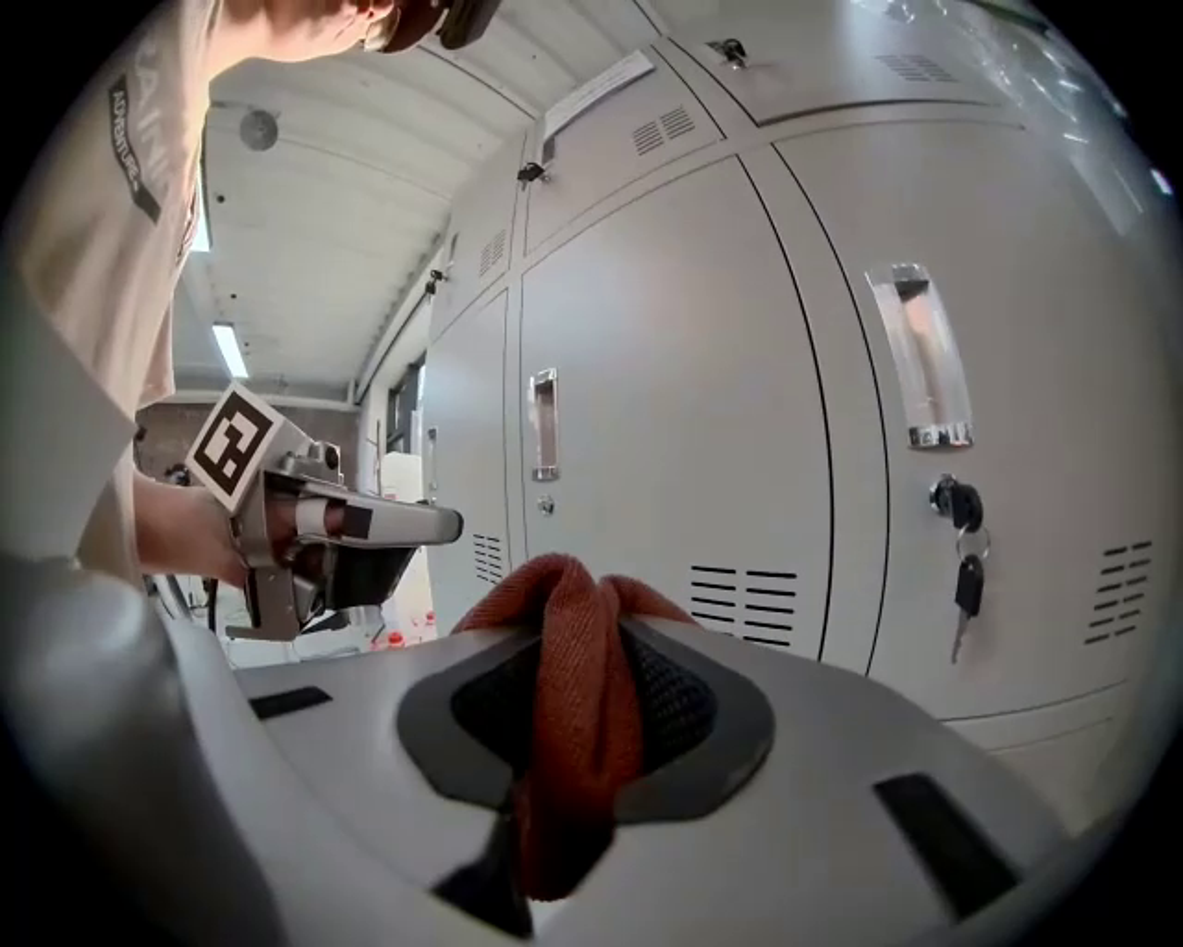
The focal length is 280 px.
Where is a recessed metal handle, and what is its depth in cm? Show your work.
Pixel: (544, 385)
Edge pixels: (541, 371), (546, 481)
Size in pixels = sqrt((546 - 541)^2 + (481 - 371)^2) = 110 px
True size ≈ 11.2 cm
Distance = focal length * true size / size in pixels = 280 * 11.2 / 110 = 28.5 cm
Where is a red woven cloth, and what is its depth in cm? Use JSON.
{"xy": [588, 714], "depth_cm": 6.8}
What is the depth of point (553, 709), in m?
0.069
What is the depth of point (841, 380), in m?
0.122
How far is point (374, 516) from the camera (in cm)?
14.0
